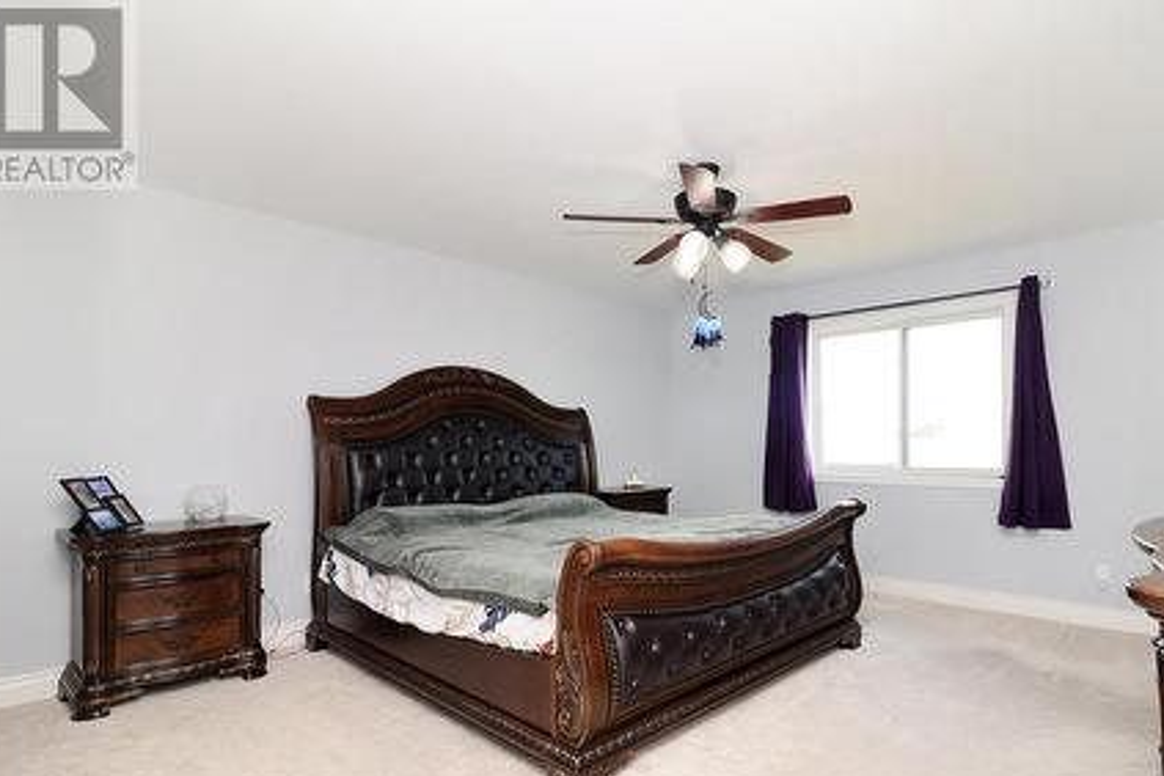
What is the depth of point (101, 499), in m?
2.957
